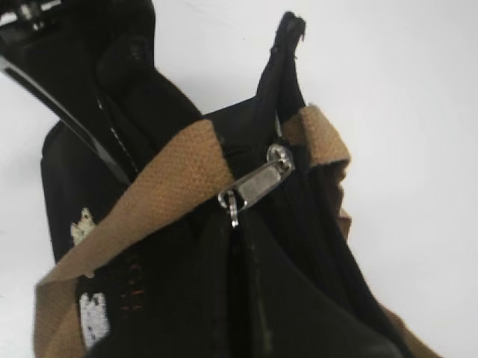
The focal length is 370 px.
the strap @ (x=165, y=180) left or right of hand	Left
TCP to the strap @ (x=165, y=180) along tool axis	9 mm
